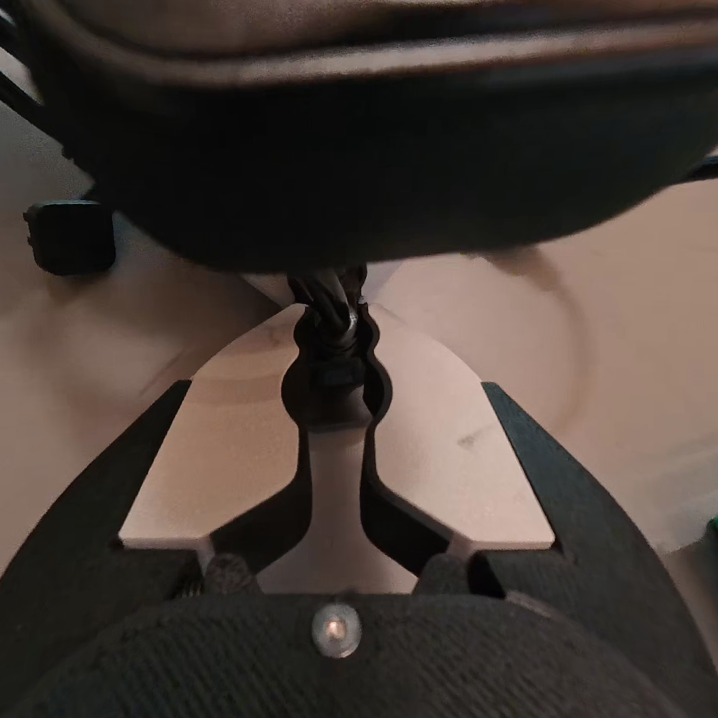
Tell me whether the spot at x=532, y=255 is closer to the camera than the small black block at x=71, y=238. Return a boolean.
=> False
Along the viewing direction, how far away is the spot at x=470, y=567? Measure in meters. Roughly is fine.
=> 0.07 meters
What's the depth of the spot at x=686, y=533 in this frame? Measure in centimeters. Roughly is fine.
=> 19 centimeters
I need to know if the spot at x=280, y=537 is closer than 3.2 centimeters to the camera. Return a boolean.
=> False
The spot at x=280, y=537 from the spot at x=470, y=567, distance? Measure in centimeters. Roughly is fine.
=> 3 centimeters
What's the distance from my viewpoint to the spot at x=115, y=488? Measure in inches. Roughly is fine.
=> 3 inches
